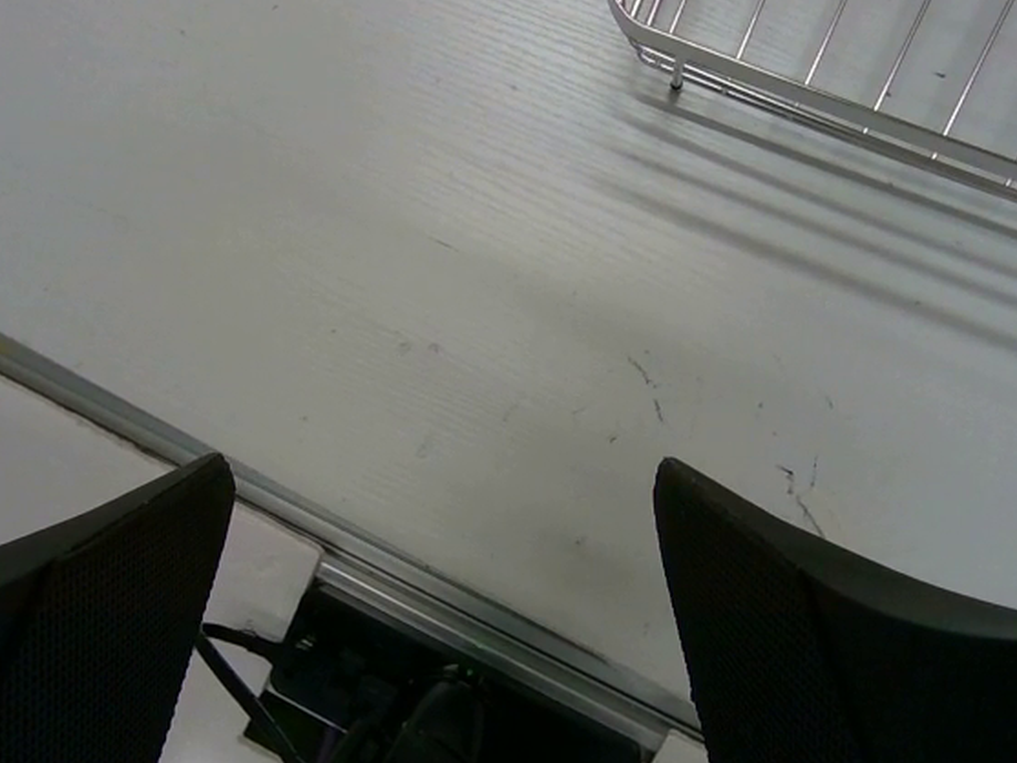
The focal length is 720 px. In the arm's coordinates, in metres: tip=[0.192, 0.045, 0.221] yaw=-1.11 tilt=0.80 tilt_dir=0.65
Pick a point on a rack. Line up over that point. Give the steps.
Rack: at (913, 53)
Where the gripper would land: (543, 382)
Offset right in the image ≈ 0.160 m
Offset up in the image ≈ 0.148 m
Image right, in the arm's axes = (cos(yaw), sin(yaw)) = (cos(-1.11), sin(-1.11)) = (0.445, -0.896)
Image up, in the arm's axes = (-sin(yaw), cos(yaw)) = (0.896, 0.445)
Move = offset right × image right + offset up × image up = 0.160 × (0.445, -0.896) + 0.148 × (0.896, 0.445) = (0.204, -0.078) m
Target = tip + move = (0.192, 0.045) + (0.204, -0.078) = (0.396, -0.033) m
Length of the move = √(0.204² + (-0.078)²) = 0.218 m
Lined up already (within 0.02 m)? 0.218 ≥ 0.02, so no
